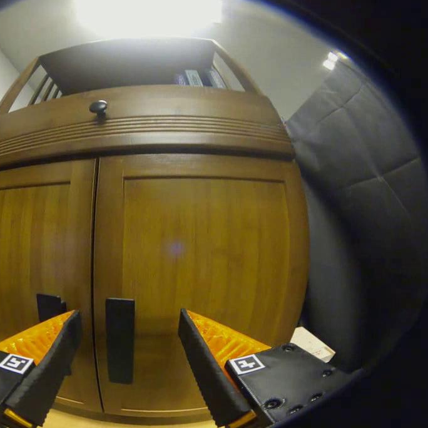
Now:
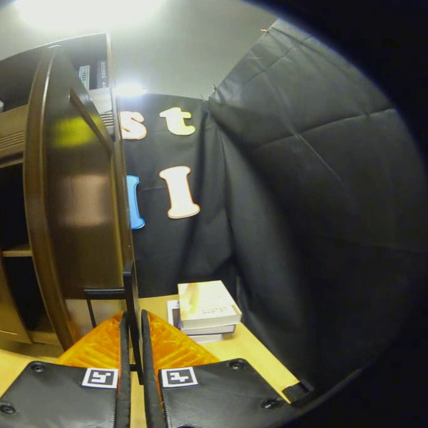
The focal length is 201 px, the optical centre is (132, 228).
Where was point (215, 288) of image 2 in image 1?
[303, 335]
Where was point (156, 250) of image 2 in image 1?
hidden
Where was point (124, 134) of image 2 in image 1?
hidden
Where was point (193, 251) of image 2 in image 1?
hidden
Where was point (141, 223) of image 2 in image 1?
hidden
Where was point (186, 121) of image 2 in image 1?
hidden
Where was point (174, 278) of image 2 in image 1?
hidden
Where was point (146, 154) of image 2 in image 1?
hidden
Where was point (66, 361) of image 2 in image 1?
on the gripper
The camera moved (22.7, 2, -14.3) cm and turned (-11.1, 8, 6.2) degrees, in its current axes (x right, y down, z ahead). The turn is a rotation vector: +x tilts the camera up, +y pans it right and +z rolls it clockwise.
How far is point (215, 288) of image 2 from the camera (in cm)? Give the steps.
Match in image 1: (303, 335)
Lens distortion: too large to triangulate
Depth: about 66.1 cm
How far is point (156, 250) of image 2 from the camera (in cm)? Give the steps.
Match in image 1: hidden, so can't triangulate
Depth: about 113.0 cm
